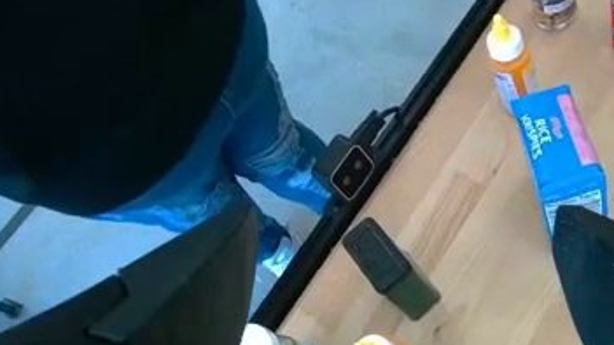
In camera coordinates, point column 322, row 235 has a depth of 21.4 inches.
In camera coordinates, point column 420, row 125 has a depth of 21.9 inches.
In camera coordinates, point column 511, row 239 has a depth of 18.2 inches.
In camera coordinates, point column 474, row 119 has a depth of 20.8 inches.
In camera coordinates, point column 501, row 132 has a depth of 20.1 inches.
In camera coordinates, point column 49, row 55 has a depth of 20.4 inches.
